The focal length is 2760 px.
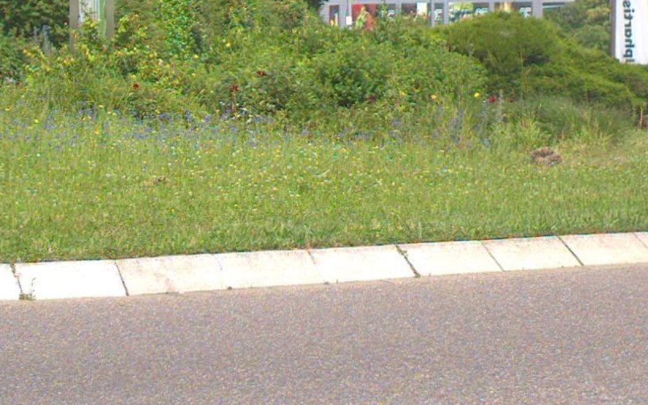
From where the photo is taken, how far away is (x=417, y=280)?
13.7 m

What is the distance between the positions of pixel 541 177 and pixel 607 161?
205 cm

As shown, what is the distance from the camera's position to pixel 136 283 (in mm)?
13183

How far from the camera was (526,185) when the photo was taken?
56.8 ft

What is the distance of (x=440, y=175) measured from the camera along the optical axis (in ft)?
59.6

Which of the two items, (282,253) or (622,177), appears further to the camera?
(622,177)

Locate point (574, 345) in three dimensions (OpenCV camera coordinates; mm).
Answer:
(1037, 587, 11506)

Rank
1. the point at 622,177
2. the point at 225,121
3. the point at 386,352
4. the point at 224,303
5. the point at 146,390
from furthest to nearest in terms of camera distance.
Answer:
the point at 225,121, the point at 622,177, the point at 224,303, the point at 386,352, the point at 146,390

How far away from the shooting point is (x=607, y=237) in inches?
573

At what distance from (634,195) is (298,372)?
21.9 ft

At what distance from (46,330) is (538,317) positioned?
218cm

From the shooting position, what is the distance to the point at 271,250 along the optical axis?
44.8 ft

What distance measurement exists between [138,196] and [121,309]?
3538 mm

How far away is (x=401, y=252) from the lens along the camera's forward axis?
544 inches

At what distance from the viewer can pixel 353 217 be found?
598 inches

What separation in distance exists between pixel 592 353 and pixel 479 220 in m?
3.67

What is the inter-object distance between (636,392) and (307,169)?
8.35 m

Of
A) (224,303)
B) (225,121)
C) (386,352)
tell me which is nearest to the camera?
(386,352)

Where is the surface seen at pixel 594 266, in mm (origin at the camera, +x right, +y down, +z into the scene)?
(1395, 324, 14278)

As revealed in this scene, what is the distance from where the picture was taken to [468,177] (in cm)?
1795

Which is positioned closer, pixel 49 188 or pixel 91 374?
pixel 91 374

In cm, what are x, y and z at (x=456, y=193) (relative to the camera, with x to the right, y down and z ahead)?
(79, -5, 1660)

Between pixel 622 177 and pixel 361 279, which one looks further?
pixel 622 177
